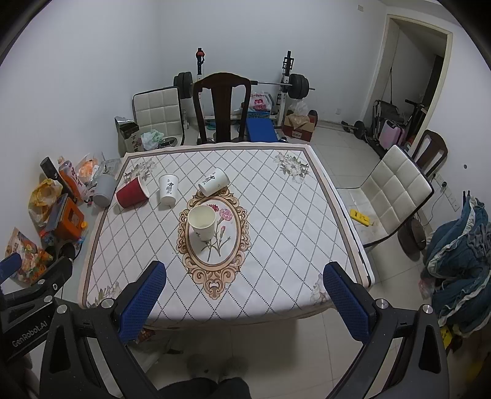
Which would need a bigger patch of clear table to be put down, the oval floral medallion or the white cup at <202, 218>?

The oval floral medallion

When passing the oval floral medallion over to the red cup at <133, 193>, does the object travel leftward in the photo?

Yes

Working rightmost-first in the camera view, which should be grasped before the other, the red cup at <133, 193> or the oval floral medallion?

The oval floral medallion

When resizing the outline of the oval floral medallion to match the white cup at <202, 218>, would a scale factor below 1 be an error?

No

